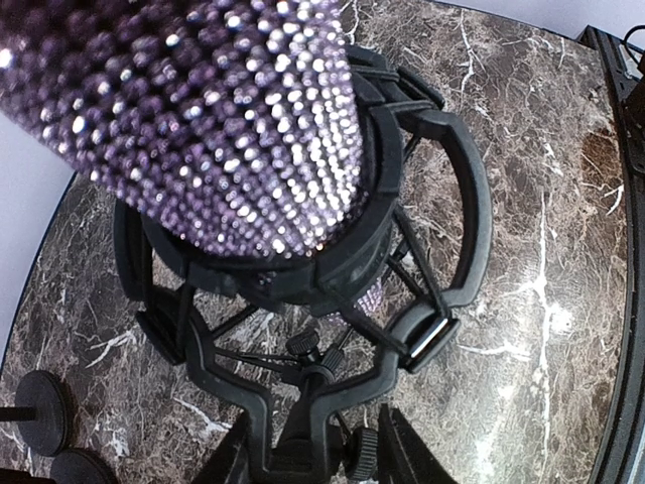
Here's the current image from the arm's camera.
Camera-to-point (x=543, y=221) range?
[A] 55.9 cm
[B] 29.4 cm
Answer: [B]
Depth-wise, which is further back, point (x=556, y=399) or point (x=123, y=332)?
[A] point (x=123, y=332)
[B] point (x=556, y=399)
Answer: [A]
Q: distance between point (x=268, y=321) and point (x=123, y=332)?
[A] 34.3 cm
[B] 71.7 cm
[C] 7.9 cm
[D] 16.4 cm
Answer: [D]
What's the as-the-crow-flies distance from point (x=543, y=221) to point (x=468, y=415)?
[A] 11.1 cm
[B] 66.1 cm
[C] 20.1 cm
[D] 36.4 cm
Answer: [C]
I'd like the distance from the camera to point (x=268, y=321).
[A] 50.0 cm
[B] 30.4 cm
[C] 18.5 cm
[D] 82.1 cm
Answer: [B]
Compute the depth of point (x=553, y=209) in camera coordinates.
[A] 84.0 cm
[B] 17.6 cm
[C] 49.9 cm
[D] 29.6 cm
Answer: [D]
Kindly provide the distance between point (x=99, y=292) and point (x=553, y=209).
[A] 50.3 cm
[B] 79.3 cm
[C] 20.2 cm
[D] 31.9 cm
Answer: [A]
